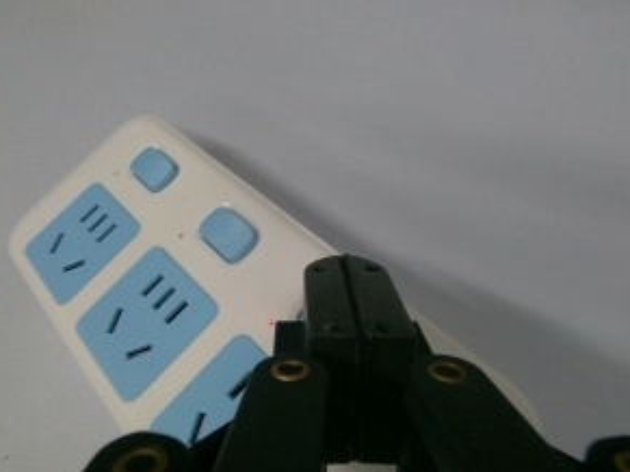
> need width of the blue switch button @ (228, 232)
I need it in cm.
1.1
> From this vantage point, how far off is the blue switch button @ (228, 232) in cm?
13.2
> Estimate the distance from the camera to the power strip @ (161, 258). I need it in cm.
13.7
